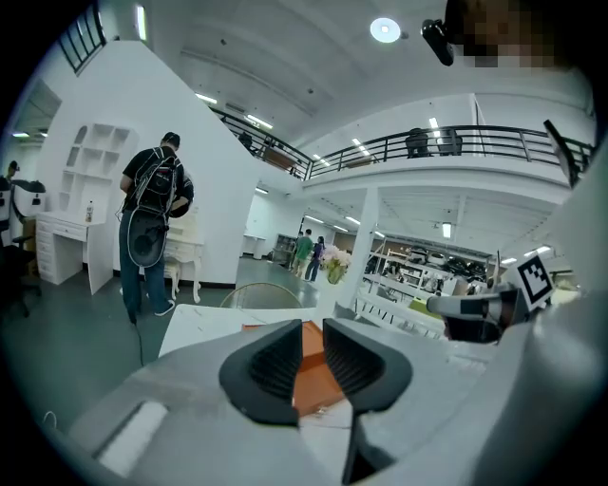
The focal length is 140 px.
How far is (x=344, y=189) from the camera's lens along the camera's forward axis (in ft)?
9.515

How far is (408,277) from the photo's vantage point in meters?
5.599

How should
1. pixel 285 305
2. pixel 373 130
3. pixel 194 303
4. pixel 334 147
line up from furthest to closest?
pixel 334 147
pixel 373 130
pixel 285 305
pixel 194 303

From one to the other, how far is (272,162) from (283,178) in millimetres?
620

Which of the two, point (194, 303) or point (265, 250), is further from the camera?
point (265, 250)

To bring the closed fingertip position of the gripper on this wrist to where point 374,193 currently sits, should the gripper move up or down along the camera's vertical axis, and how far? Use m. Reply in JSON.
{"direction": "up", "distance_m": 1.022}

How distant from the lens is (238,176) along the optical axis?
6.025ft

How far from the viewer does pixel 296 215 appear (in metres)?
5.423

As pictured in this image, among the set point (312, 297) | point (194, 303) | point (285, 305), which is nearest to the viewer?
point (194, 303)

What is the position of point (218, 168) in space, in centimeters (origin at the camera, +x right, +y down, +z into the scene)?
(-122.8, -107.4, 162.6)

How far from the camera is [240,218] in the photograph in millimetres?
2004

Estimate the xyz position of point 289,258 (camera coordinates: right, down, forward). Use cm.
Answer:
(-70.1, 44.9, 533.1)

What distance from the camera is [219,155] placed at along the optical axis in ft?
5.220

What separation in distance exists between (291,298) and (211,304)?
132.5 cm

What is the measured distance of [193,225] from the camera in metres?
1.588

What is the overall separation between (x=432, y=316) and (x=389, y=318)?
1006 millimetres

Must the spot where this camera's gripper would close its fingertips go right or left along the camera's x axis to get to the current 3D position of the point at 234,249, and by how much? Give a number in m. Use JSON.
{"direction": "left", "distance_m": 1.126}

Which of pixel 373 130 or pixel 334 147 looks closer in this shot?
pixel 373 130

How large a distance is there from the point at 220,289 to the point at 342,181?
314.8 cm

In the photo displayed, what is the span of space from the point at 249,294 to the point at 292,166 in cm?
369.0

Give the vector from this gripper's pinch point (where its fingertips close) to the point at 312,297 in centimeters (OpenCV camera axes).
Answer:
(7.5, 96.5, 265.7)

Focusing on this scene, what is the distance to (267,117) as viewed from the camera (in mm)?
4747

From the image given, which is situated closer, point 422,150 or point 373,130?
point 422,150

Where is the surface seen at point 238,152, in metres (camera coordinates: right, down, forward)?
(-1.001, -1.376, 1.740)

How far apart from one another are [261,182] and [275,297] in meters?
3.445

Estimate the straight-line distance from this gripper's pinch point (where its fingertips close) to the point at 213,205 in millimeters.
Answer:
2152

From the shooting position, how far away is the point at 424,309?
2.088m
